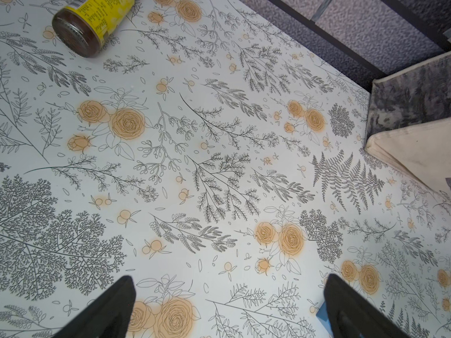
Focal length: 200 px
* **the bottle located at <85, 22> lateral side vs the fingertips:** Left
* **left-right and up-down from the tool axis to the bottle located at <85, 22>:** 0.152 metres to the left; 0.128 metres up
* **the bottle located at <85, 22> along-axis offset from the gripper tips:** 0.193 metres
